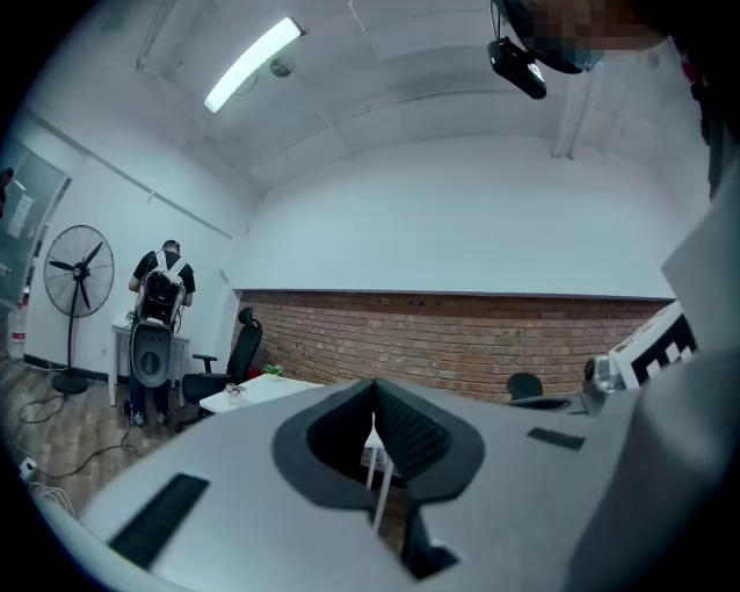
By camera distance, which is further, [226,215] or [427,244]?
[226,215]

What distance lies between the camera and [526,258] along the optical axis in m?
0.86

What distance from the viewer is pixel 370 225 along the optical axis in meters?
1.36

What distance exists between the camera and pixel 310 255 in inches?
60.45

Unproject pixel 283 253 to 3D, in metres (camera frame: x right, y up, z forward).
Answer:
(-0.913, 0.447, 1.714)

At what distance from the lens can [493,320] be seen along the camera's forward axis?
0.97m

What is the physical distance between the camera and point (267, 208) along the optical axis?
7.286ft

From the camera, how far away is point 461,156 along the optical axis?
1219 millimetres

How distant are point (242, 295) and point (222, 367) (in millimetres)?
1012

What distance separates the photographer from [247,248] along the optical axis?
2095mm

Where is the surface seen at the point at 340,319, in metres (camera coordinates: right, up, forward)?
(-0.239, -0.193, 1.395)

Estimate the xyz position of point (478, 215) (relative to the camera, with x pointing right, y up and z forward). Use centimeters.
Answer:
(75.7, 56.3, 104.4)

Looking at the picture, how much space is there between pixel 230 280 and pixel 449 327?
266.1 cm

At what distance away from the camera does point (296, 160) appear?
187.1 cm

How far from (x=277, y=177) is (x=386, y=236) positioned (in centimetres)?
218.1

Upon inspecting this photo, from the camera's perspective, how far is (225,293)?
1.99 metres

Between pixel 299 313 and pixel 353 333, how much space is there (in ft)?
1.99

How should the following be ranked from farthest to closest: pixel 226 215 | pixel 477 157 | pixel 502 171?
1. pixel 226 215
2. pixel 477 157
3. pixel 502 171

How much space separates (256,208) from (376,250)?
241.6 cm

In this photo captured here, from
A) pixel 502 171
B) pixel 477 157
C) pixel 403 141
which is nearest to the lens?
pixel 502 171

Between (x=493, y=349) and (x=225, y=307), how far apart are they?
2.88 m

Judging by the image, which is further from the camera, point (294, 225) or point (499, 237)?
point (294, 225)
